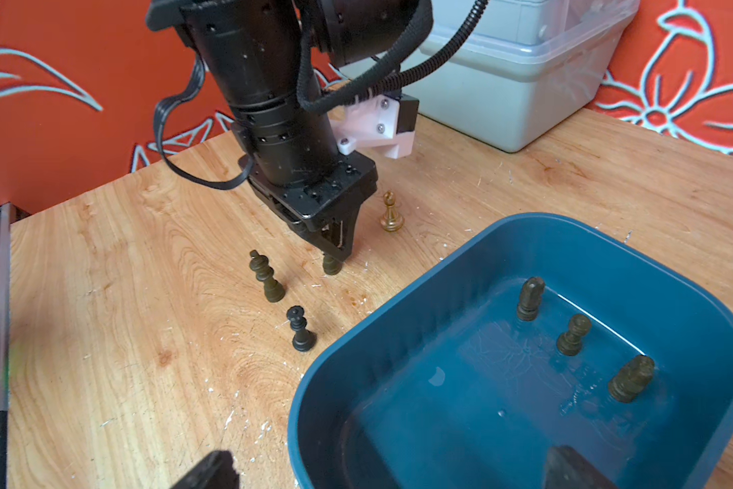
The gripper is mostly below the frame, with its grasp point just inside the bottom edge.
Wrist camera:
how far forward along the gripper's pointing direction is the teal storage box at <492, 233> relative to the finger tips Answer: 19.0 centimetres ahead.
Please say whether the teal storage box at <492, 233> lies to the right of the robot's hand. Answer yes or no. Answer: Yes.
